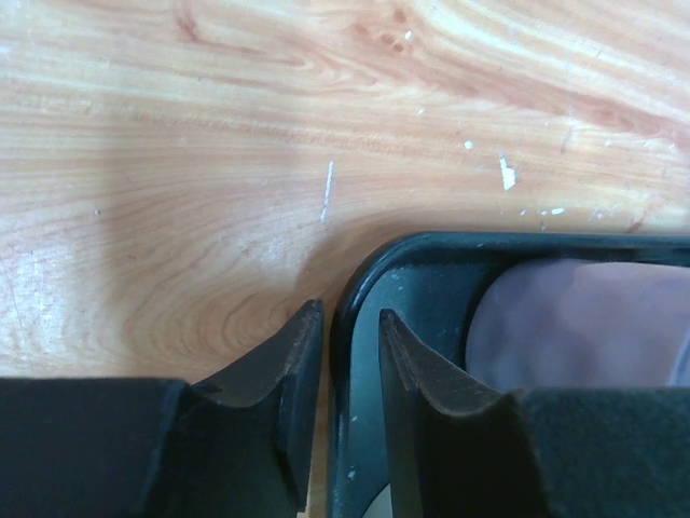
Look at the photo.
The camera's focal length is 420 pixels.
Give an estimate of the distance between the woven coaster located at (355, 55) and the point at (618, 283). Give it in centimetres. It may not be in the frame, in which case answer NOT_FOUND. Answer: NOT_FOUND
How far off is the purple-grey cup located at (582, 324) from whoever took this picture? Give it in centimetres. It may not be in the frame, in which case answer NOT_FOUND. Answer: 14.5
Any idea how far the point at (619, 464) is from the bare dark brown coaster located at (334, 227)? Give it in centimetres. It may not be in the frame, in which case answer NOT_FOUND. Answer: NOT_FOUND
